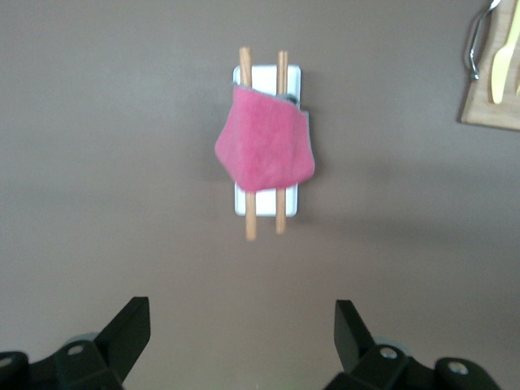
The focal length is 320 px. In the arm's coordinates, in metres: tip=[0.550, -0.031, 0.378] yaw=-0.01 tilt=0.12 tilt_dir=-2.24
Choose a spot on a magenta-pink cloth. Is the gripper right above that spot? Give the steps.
Magenta-pink cloth: pixel (262, 148)
Going straight down, the gripper lands at: (272, 196)
Offset right in the picture ≈ -0.007 m
Offset up in the picture ≈ 0.081 m
Picture right, in the arm's axes = (cos(yaw), sin(yaw)) = (cos(-0.01), sin(-0.01)) = (1.000, -0.010)
Picture up, in the arm's axes = (-sin(yaw), cos(yaw)) = (0.010, 1.000)
Move = offset right × picture right + offset up × picture up = -0.007 × (1.000, -0.010) + 0.081 × (0.010, 1.000) = (-0.006, 0.081) m
New position = tip + move = (0.550, -0.031) + (-0.006, 0.081) = (0.544, 0.050) m
Length of the move = √((-0.006)² + 0.081²) = 0.081 m
Lined up (within 0.02 m)? 0.081 ≥ 0.02, so no
